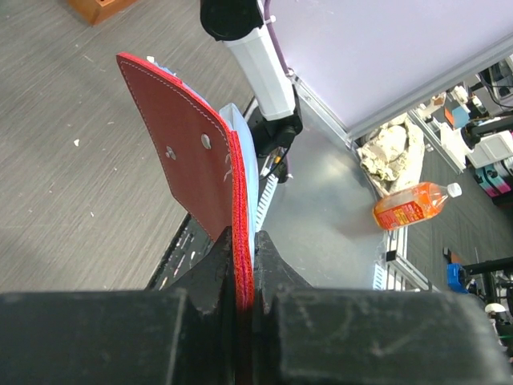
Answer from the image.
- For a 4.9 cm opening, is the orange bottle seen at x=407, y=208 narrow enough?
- No
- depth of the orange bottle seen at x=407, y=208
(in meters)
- 0.830 m
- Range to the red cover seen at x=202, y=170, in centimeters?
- 16.4 cm
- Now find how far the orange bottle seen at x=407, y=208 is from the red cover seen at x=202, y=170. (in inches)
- 30.7 in
